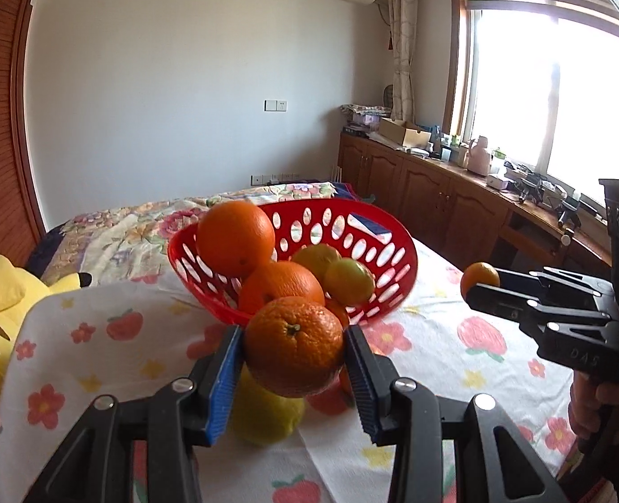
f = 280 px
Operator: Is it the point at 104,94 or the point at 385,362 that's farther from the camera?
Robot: the point at 104,94
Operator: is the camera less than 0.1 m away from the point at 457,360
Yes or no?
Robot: no
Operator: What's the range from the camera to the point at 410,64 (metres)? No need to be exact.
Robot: 1.66 m
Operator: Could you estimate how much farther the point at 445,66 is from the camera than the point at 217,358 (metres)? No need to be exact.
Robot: 1.38 m
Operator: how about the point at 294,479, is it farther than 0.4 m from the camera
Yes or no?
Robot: no
